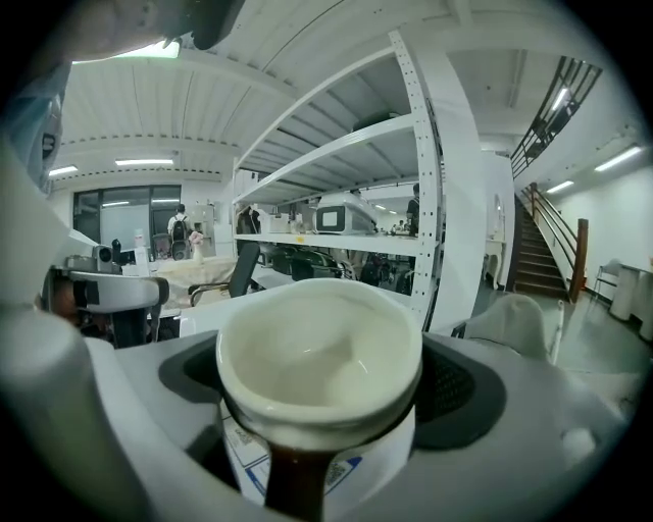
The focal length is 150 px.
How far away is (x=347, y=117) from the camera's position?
2.751 feet

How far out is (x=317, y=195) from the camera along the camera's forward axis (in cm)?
148.3

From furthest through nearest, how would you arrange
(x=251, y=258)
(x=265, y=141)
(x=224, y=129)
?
(x=224, y=129)
(x=265, y=141)
(x=251, y=258)

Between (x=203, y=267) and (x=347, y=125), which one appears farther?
(x=203, y=267)

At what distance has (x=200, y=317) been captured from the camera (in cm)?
23.3

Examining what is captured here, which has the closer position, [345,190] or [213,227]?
[345,190]

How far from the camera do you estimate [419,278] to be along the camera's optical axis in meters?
0.423

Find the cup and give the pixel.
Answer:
(317,352)

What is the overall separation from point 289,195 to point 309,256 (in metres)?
0.789

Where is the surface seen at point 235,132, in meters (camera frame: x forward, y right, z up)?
(2.110, -1.587, 2.288)

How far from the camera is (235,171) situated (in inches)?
63.84

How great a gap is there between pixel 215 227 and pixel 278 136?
388.2 cm

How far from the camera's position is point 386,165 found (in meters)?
0.758

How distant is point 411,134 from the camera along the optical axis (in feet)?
1.449

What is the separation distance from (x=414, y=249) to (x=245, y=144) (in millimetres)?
3656

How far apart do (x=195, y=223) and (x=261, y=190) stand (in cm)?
366.0

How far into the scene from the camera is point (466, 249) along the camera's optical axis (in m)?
0.605

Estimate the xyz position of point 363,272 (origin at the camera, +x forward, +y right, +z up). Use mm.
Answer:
(1816, 491, -177)
